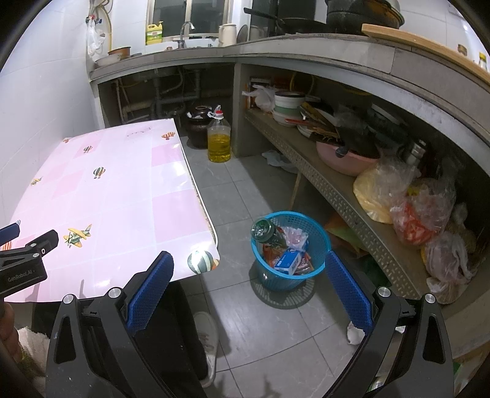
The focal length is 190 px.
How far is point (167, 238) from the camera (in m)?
0.203
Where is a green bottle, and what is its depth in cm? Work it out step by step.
Pixel: (264, 231)
Opposite edges: (266, 243), (273, 223)
Apparent size = √((273 - 266)² + (243 - 223)²) = 21 px
Physical size ≈ 5.9 cm
Distance = focal length × physical size / apparent size = 190 × 5.9 / 21 = 53.4 cm
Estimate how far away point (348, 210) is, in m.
0.455
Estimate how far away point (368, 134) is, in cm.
59.3
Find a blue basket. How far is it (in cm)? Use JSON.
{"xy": [312, 228], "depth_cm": 59.3}
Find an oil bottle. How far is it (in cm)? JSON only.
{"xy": [218, 129], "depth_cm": 109.0}
